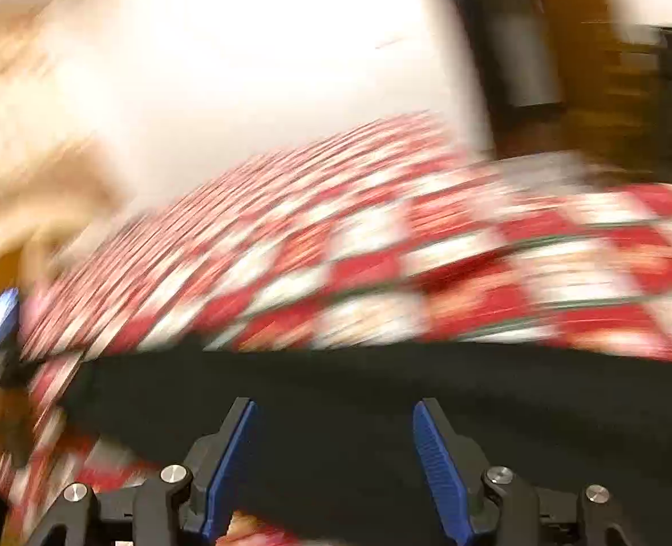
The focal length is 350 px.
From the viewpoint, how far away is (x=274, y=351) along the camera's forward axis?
0.304 m

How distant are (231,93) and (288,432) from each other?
2.412 metres

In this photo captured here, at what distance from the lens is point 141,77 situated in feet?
6.480

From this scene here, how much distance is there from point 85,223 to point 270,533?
7.465 ft

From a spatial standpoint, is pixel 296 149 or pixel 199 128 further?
pixel 199 128

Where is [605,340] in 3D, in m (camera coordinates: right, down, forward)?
(0.177, 0.038, 0.176)

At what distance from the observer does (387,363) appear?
9.24 inches

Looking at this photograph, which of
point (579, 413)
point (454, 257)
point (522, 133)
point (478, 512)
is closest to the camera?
point (478, 512)

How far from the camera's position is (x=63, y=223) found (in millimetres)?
1612

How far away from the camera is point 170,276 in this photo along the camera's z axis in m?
0.625

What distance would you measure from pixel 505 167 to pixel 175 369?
248.3 cm

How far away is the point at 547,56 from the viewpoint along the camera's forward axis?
1889mm

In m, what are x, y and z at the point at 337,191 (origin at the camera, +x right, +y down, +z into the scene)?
(0.004, -0.156, 0.662)

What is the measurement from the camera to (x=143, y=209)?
93.40 inches

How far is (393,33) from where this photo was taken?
1916 mm

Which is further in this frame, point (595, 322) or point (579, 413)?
point (595, 322)

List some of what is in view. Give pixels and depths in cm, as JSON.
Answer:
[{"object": "pants", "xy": [349, 426], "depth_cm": 20.5}]

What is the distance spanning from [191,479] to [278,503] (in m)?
0.144
